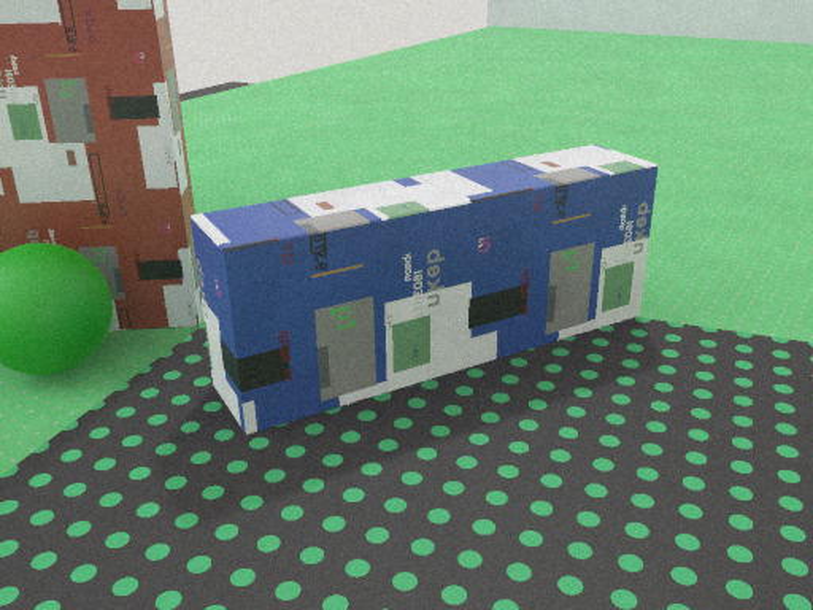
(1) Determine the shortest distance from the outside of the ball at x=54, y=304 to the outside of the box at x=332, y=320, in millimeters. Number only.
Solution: 58
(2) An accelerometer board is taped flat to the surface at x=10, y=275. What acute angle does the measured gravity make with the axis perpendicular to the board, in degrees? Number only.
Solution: 36
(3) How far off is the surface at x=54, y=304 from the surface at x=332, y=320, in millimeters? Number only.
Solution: 135
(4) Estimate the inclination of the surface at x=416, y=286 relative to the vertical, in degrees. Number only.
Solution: 0
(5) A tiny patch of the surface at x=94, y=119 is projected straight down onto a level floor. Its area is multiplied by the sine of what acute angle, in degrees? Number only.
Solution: 0
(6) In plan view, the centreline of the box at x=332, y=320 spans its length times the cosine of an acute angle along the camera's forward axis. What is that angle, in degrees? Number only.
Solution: 61
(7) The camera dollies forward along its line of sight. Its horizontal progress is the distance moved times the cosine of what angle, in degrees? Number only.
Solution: 26
